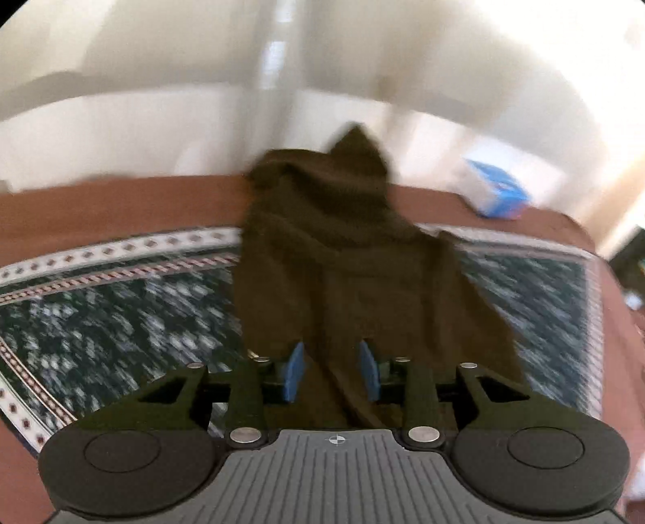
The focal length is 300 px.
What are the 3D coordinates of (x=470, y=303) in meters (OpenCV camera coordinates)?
(0.160, 0.044, 0.300)

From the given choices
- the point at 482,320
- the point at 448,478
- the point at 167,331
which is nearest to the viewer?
the point at 448,478

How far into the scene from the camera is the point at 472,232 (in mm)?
423

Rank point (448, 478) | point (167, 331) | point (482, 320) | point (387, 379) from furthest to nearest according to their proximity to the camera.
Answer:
point (482, 320), point (167, 331), point (387, 379), point (448, 478)

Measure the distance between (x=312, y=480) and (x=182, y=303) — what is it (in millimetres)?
222

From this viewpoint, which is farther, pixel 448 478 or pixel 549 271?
pixel 549 271

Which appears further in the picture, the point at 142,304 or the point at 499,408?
the point at 142,304

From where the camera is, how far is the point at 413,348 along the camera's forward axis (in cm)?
26.9

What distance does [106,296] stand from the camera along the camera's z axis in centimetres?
21.5

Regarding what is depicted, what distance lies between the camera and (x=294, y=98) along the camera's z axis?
303mm

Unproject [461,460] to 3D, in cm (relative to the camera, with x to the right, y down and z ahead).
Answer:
(2.8, 4.1, 4.8)

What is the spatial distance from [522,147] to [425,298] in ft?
1.33

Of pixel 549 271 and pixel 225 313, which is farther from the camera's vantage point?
pixel 549 271

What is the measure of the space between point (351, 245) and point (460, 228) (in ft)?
0.68

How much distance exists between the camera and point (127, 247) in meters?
0.25

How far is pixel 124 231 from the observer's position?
262 mm

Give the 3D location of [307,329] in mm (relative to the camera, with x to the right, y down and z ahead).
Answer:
(-13, 56, 251)

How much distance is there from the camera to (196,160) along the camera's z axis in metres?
0.33

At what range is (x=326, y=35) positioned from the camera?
245mm

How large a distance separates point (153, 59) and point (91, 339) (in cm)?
25.7

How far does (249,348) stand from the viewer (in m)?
0.22

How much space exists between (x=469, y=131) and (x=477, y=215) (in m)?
0.14

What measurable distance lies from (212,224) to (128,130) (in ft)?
0.49
